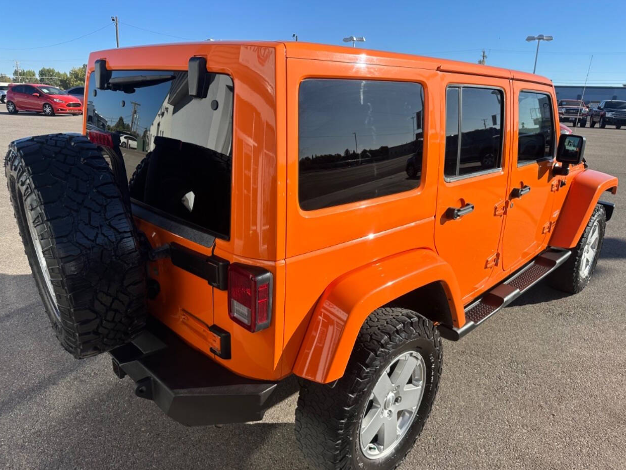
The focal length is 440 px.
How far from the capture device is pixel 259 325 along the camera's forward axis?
1709 mm

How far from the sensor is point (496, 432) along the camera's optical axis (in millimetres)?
2581

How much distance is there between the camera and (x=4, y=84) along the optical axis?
38.8m

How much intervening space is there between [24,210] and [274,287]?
1534mm

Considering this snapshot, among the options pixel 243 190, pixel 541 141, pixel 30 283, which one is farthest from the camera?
pixel 30 283

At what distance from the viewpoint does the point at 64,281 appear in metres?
1.80

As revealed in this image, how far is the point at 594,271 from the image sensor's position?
4.85m

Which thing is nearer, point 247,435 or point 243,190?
point 243,190

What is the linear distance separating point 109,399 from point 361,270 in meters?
1.90

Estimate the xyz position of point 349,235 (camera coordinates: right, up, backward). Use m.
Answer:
(0.16, 0.00, -1.91)

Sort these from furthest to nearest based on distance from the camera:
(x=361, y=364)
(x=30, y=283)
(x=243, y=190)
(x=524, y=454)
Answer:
1. (x=30, y=283)
2. (x=524, y=454)
3. (x=361, y=364)
4. (x=243, y=190)

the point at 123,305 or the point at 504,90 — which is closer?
the point at 123,305

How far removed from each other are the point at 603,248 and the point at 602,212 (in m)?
1.78

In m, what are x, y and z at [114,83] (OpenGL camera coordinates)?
(-1.04, 0.79, -2.31)

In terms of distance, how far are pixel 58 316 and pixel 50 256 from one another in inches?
18.2

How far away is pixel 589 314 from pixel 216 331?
11.8 ft

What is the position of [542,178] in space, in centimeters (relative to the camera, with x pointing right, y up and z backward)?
(174, 43, -333)

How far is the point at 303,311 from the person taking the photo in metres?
1.83

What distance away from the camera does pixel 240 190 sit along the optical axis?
65.6 inches

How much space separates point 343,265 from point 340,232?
156 mm

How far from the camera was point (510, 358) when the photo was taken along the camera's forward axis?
330cm

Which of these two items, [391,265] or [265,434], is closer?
[391,265]

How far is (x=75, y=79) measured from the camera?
260ft
